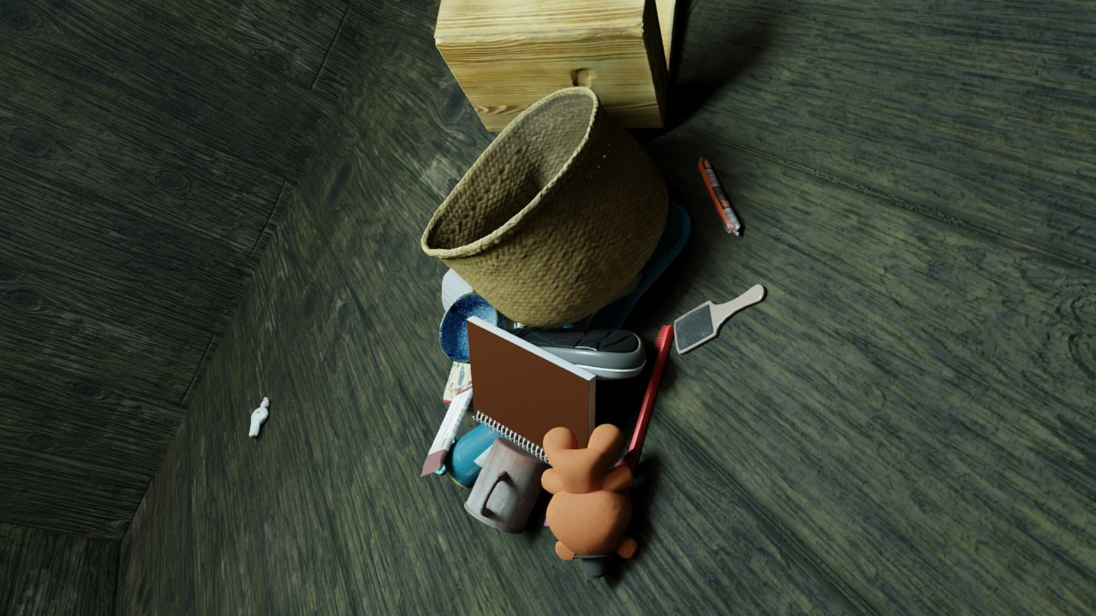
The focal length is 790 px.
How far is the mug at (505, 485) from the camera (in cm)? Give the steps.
Edges: (524, 451), (489, 526)
Physical size ~ 11.2 cm
Size in the image = sqrt((524 - 489)**2 + (526 - 451)**2) = 83 px
Distance from the camera = focal length * physical size / size in the image = 790 * 11.2 / 83 = 106.6 cm
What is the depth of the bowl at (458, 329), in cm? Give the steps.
Edges: (490, 304), (443, 352)
Physical size ~ 10.6 cm
Size in the image = sqrt((490 - 443)**2 + (352 - 304)**2) = 67 px
Distance from the camera = focal length * physical size / size in the image = 790 * 10.6 / 67 = 125.0 cm
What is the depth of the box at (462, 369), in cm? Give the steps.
Edges: (502, 315), (442, 401)
Physical size ~ 17.5 cm
Size in the image = sqrt((502 - 442)**2 + (401 - 315)**2) = 105 px
Distance from the camera = focal length * physical size / size in the image = 790 * 17.5 / 105 = 131.7 cm
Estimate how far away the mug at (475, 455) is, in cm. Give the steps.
Edges: (485, 425), (453, 480)
Physical size ~ 9.6 cm
Size in the image = sqrt((485 - 453)**2 + (480 - 425)**2) = 64 px
Distance from the camera = focal length * physical size / size in the image = 790 * 9.6 / 64 = 118.5 cm
